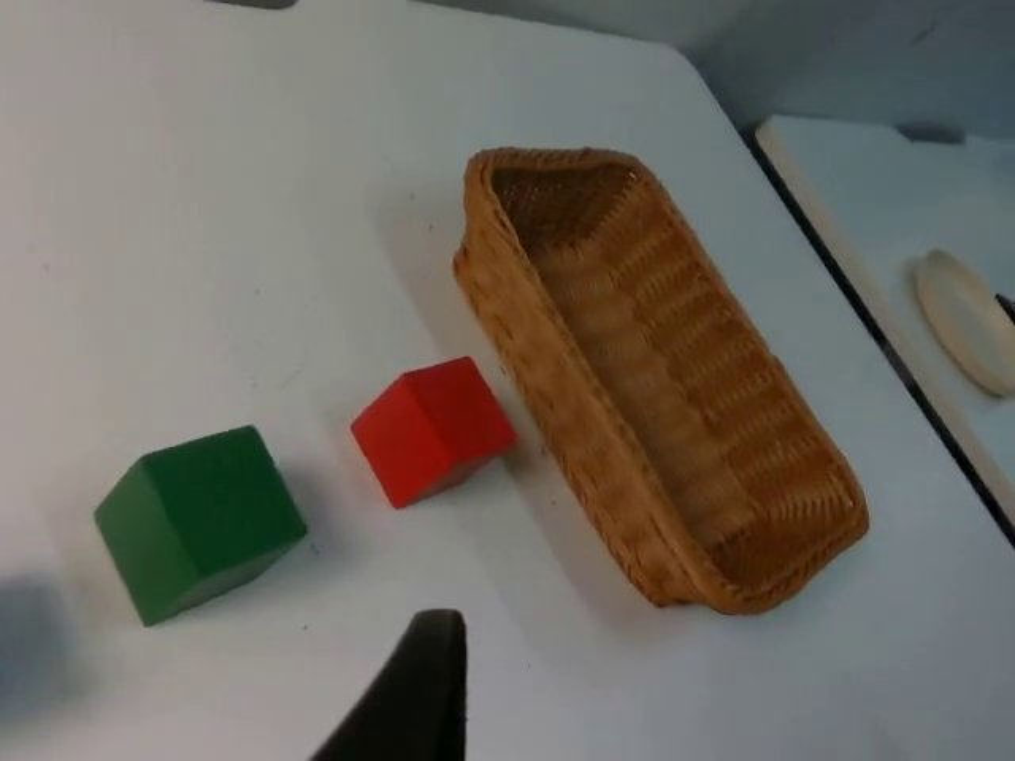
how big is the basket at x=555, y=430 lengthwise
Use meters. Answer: About 0.301 m, I think.
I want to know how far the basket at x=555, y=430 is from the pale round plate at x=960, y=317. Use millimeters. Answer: Just about 783 mm.
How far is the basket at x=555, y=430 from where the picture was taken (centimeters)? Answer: The basket at x=555, y=430 sits about 55.3 cm away.
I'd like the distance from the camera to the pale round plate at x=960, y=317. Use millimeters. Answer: It's about 1146 mm away.
